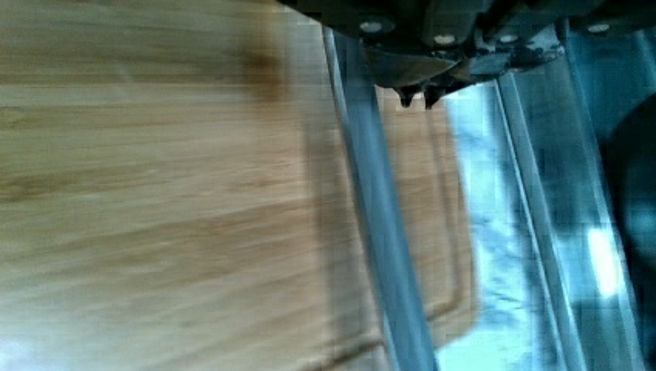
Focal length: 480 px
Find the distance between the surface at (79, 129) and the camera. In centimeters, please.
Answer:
The camera is 15.2 centimeters from the surface at (79, 129).
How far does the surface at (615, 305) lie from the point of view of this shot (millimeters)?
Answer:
Around 294 millimeters.
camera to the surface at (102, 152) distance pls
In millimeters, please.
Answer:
It's 155 millimeters away.
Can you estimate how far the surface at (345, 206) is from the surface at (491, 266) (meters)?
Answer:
Best guess: 0.132 meters.
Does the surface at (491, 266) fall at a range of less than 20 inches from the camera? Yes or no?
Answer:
Yes
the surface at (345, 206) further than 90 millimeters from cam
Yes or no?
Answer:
Yes
